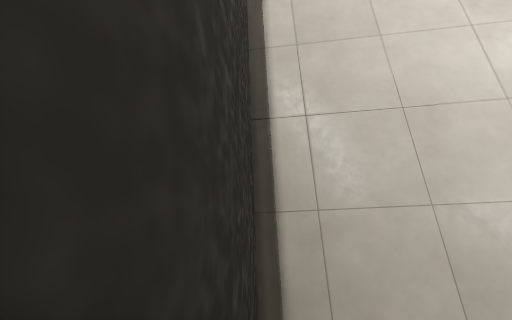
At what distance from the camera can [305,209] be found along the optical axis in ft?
3.088

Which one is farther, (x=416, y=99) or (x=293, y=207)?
(x=416, y=99)

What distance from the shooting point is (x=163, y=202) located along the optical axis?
18.1 centimetres

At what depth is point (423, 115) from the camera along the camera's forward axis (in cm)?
102.4

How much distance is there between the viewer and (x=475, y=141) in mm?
960

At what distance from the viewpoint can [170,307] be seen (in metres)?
0.181

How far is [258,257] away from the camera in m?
0.899

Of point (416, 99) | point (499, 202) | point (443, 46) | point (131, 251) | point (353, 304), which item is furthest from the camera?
point (443, 46)

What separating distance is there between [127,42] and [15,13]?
71 millimetres

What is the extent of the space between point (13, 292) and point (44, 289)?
1.1cm

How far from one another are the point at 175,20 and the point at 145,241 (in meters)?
0.236

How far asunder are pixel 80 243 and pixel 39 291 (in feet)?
0.073

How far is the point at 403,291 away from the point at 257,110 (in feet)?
3.445

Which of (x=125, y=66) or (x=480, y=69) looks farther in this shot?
(x=480, y=69)

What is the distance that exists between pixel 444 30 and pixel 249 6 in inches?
47.31

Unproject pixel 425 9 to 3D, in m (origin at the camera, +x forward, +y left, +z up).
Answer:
(1.226, -1.038, 0.922)

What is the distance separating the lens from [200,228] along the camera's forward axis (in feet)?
0.867

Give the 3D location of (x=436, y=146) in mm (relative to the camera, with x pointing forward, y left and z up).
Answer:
(970, -875, 65)

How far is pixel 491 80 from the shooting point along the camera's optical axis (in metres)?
1.045

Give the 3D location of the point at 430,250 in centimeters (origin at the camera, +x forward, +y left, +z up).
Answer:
(84.3, -73.5, -38.1)

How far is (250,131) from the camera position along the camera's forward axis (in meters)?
1.020

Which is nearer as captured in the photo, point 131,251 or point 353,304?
point 131,251

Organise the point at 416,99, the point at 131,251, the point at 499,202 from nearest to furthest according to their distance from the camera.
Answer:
the point at 131,251
the point at 499,202
the point at 416,99
